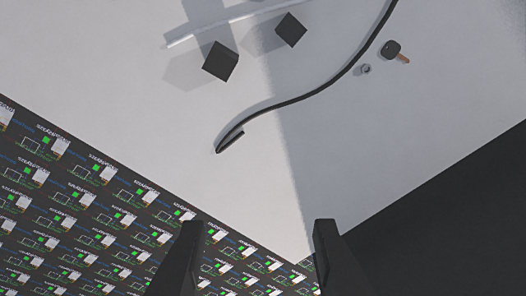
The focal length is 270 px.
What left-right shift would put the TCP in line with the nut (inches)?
Roughly 6 inches right for the nut.

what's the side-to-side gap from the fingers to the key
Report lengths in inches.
7 inches right.

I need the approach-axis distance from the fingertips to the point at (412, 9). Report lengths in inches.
About 11 inches, forward only.

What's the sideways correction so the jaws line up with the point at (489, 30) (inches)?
My estimate is 12 inches right.

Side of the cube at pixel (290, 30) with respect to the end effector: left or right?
My answer: right.

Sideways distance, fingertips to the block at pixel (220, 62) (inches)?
About 2 inches left.

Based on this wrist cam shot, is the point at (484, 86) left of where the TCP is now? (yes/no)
no

